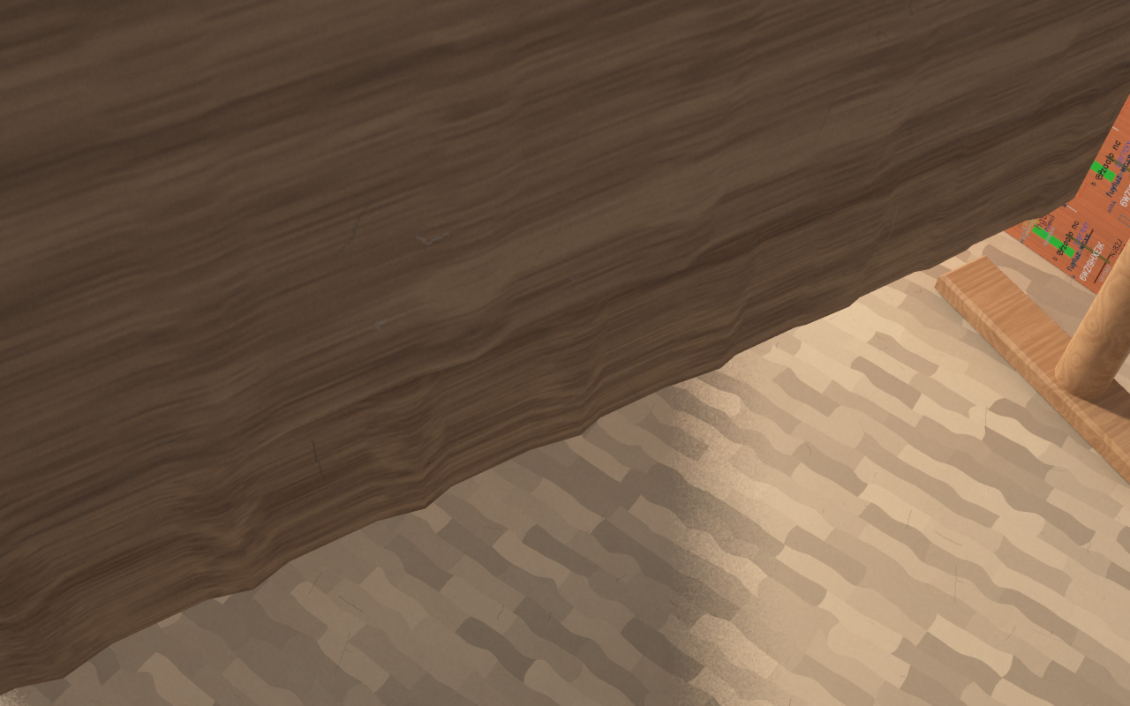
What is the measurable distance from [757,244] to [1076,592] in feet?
0.816

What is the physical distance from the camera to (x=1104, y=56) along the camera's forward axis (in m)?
0.327

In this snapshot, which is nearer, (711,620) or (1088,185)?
(711,620)

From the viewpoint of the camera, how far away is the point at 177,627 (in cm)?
49.1

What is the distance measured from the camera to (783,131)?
275mm

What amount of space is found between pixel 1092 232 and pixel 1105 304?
8.9cm

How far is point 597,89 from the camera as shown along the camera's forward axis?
23.4 cm

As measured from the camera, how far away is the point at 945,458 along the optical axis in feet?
1.824

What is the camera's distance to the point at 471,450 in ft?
1.226

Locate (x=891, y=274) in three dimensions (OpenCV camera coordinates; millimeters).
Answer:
(113, -27, 437)

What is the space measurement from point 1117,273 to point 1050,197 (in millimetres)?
81

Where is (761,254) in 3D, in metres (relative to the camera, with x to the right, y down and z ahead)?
(0.059, -0.030, 0.379)

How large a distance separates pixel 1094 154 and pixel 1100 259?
0.169 meters

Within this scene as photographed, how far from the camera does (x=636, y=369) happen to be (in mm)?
391

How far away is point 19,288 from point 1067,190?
0.382 metres

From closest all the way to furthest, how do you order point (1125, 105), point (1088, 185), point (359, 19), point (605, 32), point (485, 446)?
point (359, 19)
point (605, 32)
point (485, 446)
point (1125, 105)
point (1088, 185)

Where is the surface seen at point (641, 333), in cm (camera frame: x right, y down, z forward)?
(2.3, -0.6, 37.6)

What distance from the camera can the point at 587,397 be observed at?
383mm

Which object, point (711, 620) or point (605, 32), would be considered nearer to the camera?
point (605, 32)

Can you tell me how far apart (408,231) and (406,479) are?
0.141m

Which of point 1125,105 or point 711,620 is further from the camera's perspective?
point 1125,105

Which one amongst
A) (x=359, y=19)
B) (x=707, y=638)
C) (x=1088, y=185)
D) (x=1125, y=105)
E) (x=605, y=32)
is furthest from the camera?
(x=1088, y=185)

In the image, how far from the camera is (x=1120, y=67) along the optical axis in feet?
1.102
